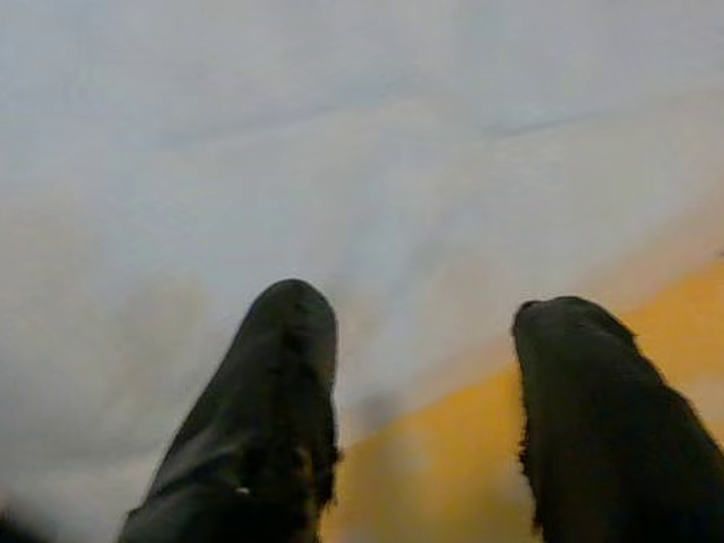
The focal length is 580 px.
Measured from the camera, the farther of the spot at pixel (259, 256) and the spot at pixel (95, 26) is the spot at pixel (95, 26).
The depth of the spot at pixel (654, 58) is 18 cm.
The spot at pixel (56, 497) is at a depth of 18 cm.
The spot at pixel (56, 497) and the spot at pixel (95, 26) sit about 15 cm from each other.
The distance between the lens and the spot at pixel (38, 187) is 18 cm.
